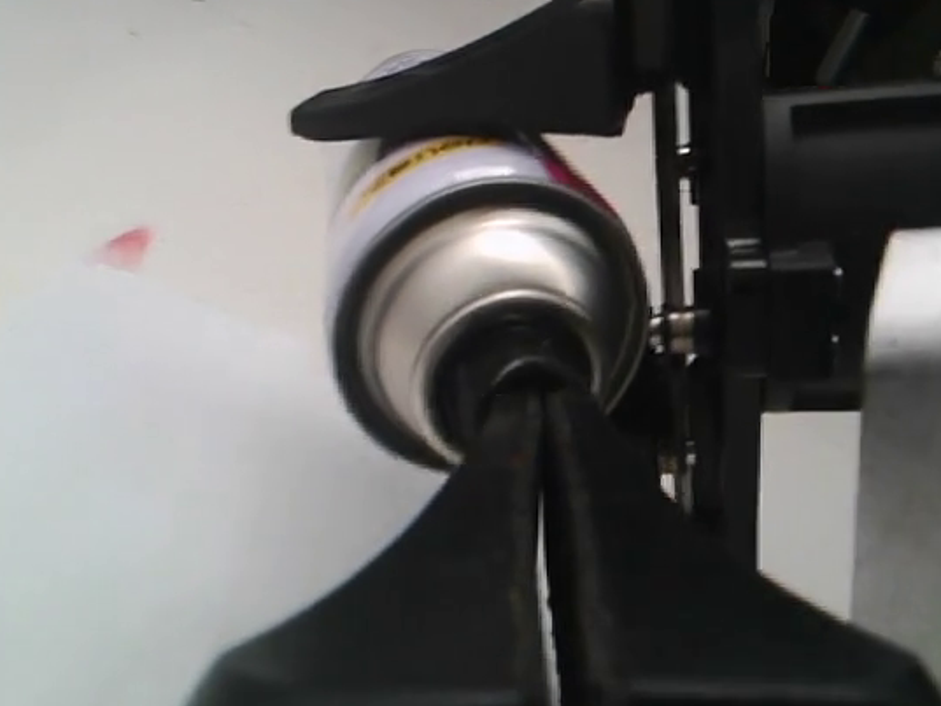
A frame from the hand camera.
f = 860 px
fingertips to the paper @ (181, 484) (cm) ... 19.9
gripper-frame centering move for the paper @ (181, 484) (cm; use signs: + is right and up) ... [-11.5, -9.3]
